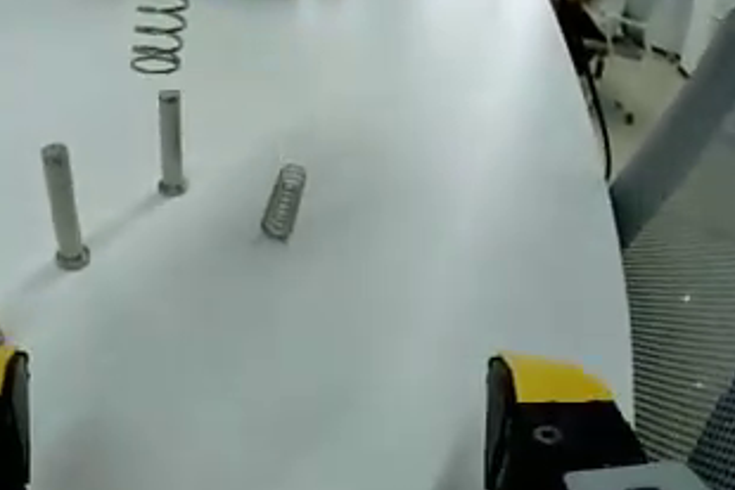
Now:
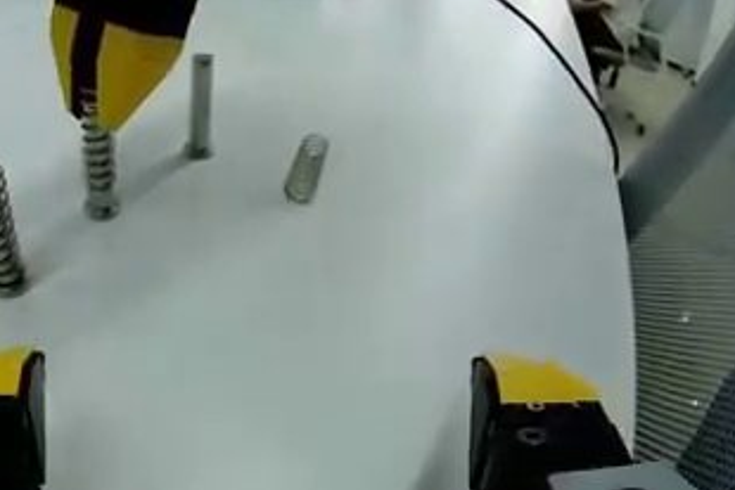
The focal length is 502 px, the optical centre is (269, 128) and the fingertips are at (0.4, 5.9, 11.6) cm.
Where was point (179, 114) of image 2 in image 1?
[149, 153]
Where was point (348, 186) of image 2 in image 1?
[329, 214]
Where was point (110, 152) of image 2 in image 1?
[74, 204]
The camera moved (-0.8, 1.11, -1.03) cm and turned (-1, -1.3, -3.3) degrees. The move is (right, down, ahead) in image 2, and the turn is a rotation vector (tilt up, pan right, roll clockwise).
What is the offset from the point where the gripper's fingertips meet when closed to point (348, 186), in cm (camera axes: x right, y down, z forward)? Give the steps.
In image 1: (329, 214)
Lens distortion: small
Corrected for the turn = (329, 214) rotated by (1, 1.3, 3.3) degrees = (336, 209)
Parallax in y = 209 - 186 = 23 px
Pixels from centre = 209 - 128 = 81 px
Depth = (focal length * move down - pixels from centre * move ahead) / parallax = (502 * 1.11 - 81 * (-1.03)) / 23 = (557.22 - (-83.43)) / 23 = 640.65 / 23 = 27.9 cm
Right of the camera ≈ 4.5 cm
Down from the camera ≈ 3.3 cm
Offset = (right, down, depth) - fingertips = (4.5, 3.3, 27.9) - (0.4, 5.9, 11.6) = (4.1, -2.6, 16.3) cm
If I closed now, would that point be between the fingertips? no
